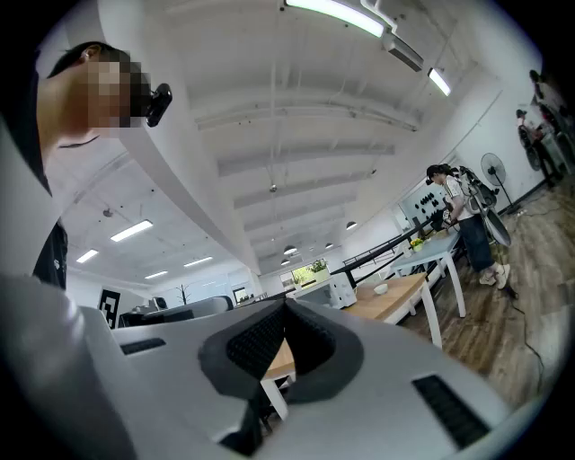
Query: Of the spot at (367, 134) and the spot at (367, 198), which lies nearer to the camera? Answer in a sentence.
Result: The spot at (367, 134) is the nearer one.
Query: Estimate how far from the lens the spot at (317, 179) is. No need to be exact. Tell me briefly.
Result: Estimated at 4.2 meters.
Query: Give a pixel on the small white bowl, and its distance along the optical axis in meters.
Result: (380, 288), 0.8 meters
